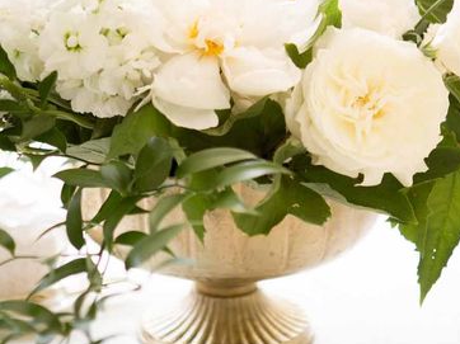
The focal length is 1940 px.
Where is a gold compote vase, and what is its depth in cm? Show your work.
Pixel: (235, 288)
Edges: (141, 326), (372, 222)
Apparent size = sqrt((372 - 141)^2 + (326 - 222)^2) = 253 px
True size ≈ 16.3 cm
Depth = focal length * true size / apparent size = 1940 * 16.3 / 253 = 125.0 cm
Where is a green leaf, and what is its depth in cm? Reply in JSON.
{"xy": [451, 224], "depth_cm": 117.2}
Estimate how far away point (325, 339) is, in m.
1.28
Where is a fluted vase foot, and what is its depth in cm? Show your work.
Pixel: (226, 328)
Edges: (140, 331), (309, 326)
Apparent size = sqrt((309 - 140)^2 + (331 - 326)^2) = 169 px
True size ≈ 11.0 cm
Depth = focal length * true size / apparent size = 1940 * 11.0 / 169 = 126.3 cm
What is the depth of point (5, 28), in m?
1.12
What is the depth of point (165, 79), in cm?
109.0
